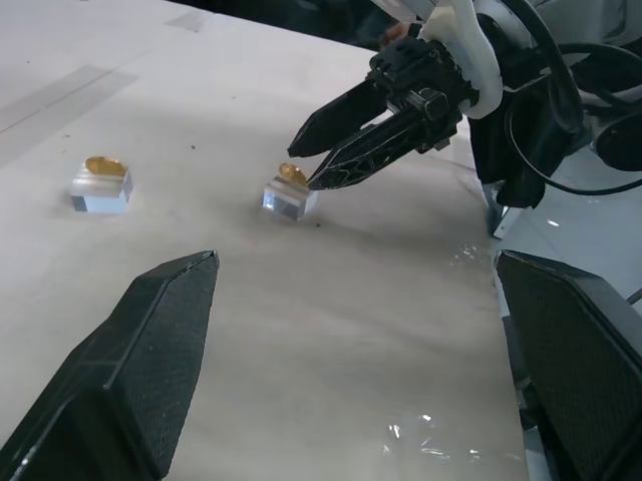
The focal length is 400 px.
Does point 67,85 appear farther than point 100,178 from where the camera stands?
Yes

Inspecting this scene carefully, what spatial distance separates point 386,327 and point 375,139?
0.10 metres

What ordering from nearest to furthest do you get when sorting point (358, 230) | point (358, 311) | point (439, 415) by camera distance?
point (439, 415) → point (358, 311) → point (358, 230)

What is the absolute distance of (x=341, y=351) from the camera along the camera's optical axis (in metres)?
0.20

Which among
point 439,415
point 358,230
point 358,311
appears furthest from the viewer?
point 358,230

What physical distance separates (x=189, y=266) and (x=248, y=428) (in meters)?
0.10

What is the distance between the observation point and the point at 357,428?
0.17 metres

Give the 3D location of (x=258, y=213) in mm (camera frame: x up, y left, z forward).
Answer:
(17, 40, 256)

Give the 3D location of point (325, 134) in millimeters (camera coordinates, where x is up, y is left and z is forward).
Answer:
(68, -3, 255)

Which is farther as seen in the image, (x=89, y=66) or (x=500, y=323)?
(x=89, y=66)

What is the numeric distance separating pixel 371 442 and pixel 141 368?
0.13 meters

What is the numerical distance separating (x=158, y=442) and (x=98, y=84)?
1.227 ft

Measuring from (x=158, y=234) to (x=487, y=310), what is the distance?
0.649 feet

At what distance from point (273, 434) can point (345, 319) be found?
0.07 metres

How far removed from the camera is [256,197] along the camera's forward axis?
0.27m

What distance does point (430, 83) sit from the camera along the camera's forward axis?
0.20 meters

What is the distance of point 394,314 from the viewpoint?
0.715ft

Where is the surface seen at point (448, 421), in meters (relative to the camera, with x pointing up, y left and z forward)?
(-0.083, -0.059, 0.180)

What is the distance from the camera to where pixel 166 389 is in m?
0.07

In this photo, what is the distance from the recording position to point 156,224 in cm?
23.3

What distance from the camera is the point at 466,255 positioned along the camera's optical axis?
0.876 ft

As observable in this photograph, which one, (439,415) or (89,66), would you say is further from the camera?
(89,66)

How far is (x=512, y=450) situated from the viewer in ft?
0.58
